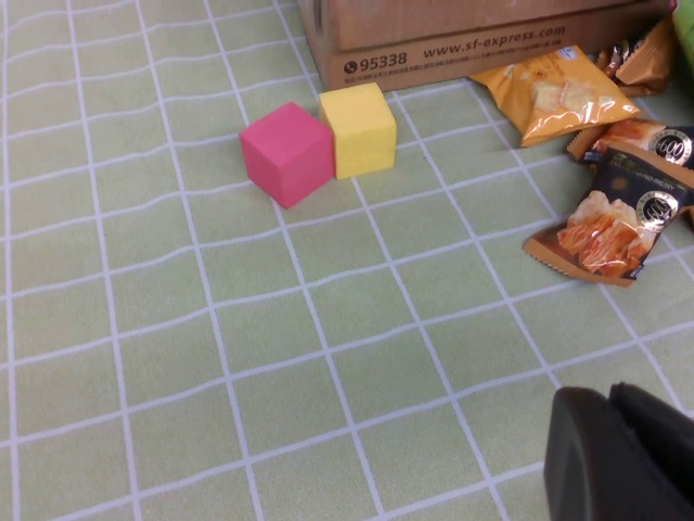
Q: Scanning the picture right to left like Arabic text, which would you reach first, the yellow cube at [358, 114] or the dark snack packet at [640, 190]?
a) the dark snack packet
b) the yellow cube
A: a)
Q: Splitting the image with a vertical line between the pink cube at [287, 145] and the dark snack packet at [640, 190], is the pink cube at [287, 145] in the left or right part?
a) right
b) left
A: b)
